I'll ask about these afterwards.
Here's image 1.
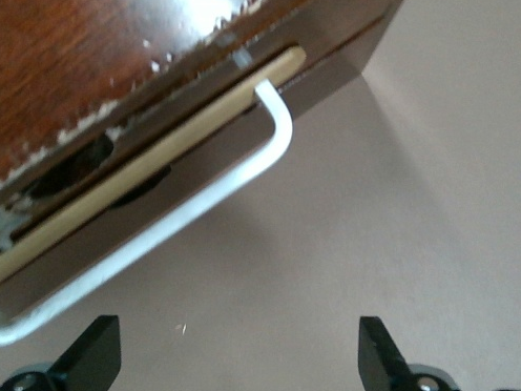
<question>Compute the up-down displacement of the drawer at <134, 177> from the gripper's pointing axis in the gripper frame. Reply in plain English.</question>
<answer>64 mm up relative to the gripper axis.</answer>
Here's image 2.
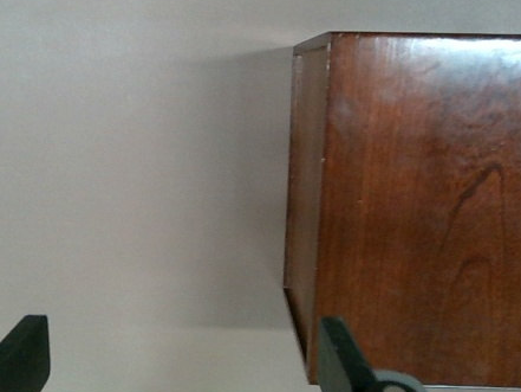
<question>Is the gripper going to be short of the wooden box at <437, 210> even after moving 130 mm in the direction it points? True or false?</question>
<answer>True</answer>
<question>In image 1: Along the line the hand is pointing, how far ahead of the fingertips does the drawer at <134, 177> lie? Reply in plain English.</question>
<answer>Estimated 17 mm.</answer>
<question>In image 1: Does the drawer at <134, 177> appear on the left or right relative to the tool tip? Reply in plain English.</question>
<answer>Left.</answer>
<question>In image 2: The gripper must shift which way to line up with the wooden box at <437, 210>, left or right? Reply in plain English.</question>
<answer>That's right.</answer>
